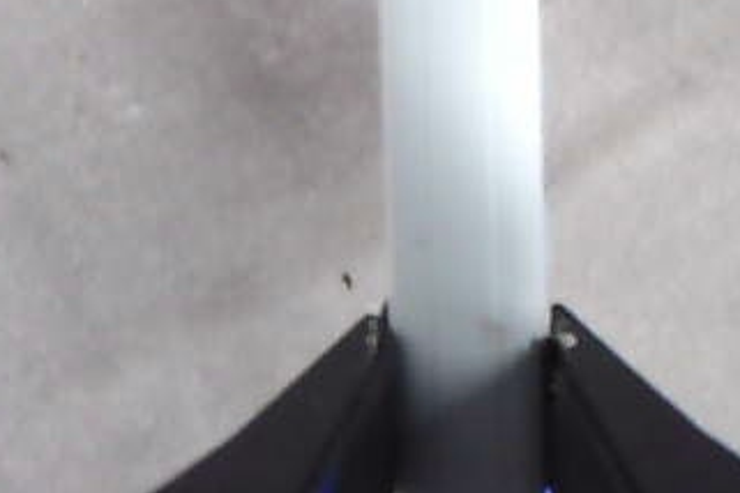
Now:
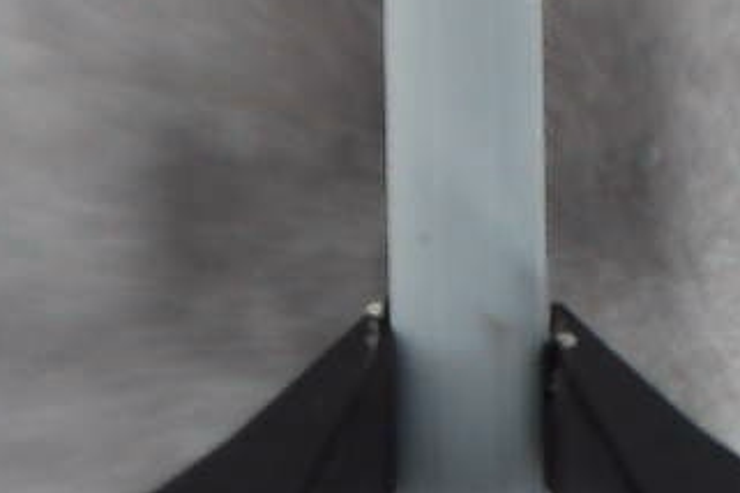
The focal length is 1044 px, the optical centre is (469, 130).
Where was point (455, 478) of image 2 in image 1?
moved
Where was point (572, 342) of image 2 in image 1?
on the gripper
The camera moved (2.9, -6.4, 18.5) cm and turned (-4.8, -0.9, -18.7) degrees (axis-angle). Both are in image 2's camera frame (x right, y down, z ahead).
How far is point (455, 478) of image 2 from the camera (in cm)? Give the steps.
In image 1: it moved, so can't triangulate
Estimated depth ≈ 11.7 cm
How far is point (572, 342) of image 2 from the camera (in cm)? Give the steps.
In image 1: it moves with the camera, so can't triangulate
Estimated depth ≈ 11.7 cm
